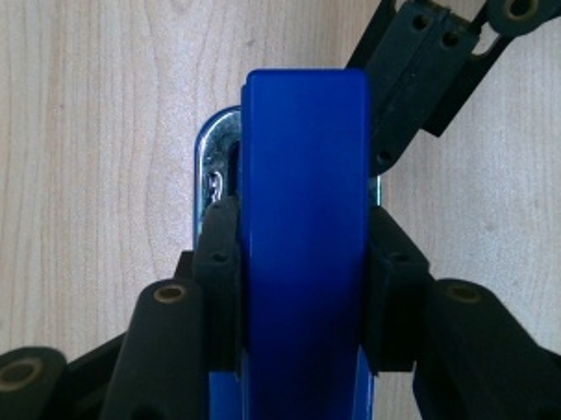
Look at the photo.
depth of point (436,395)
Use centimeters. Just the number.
6.5
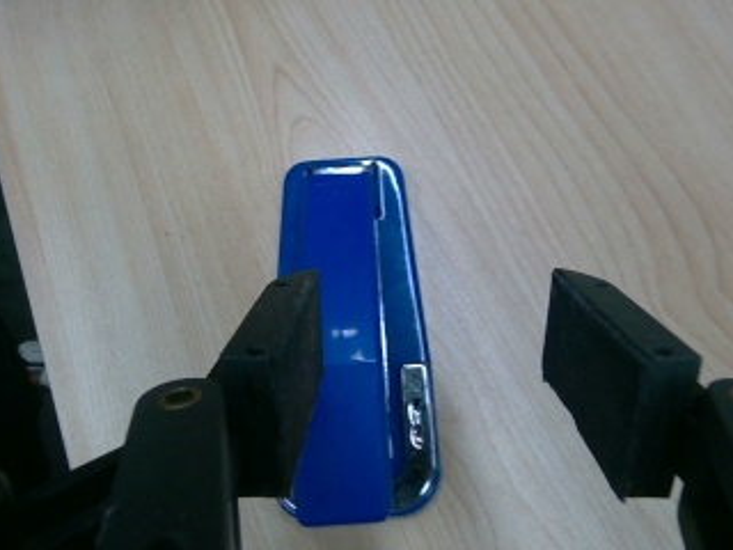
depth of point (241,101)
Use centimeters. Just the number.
22.7
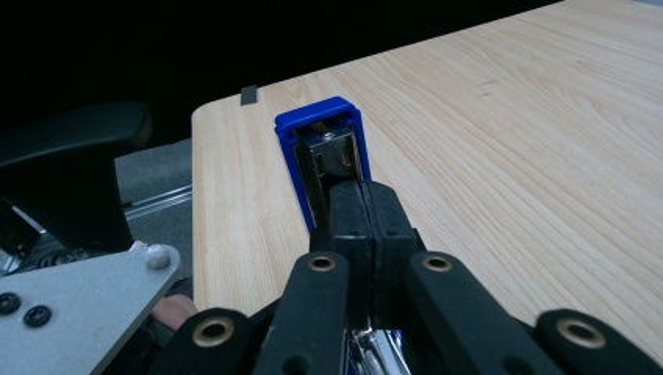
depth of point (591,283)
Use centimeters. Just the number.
18.3
